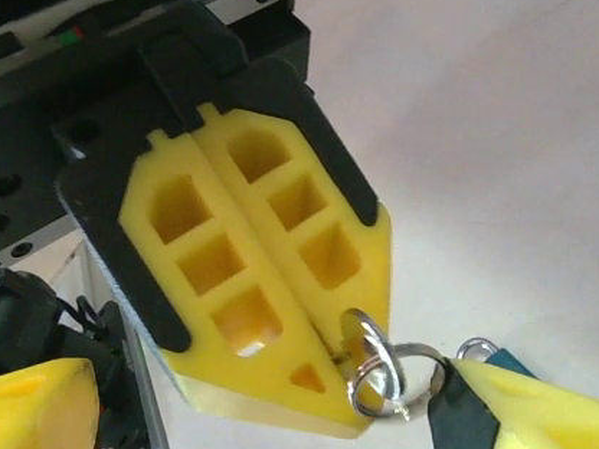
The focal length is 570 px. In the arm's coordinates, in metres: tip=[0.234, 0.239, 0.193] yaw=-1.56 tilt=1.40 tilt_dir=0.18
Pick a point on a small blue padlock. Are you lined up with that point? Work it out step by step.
Small blue padlock: at (498, 354)
Spot straight below the gripper: (265, 387)
Offset right in the picture: about -0.018 m (measured in the arm's xy plane; from this camera angle, the point appears right of the landing spot)
Offset up in the picture: about 0.094 m
Picture right, in the arm's axes = (cos(yaw), sin(yaw)) = (cos(-1.56), sin(-1.56)) = (0.011, -1.000)
Picture up, in the arm's axes = (-sin(yaw), cos(yaw)) = (1.000, 0.011)
Move = offset right * picture right + offset up * picture up = -0.018 * (0.011, -1.000) + 0.094 * (1.000, 0.011) = (0.094, 0.019) m
New position = tip + move = (0.234, 0.239) + (0.094, 0.019) = (0.328, 0.258) m
Distance to move = sqrt(0.094^2 + 0.019^2) = 0.096 m
Lined up (within 0.02 m)? 0.096 >= 0.02, so no
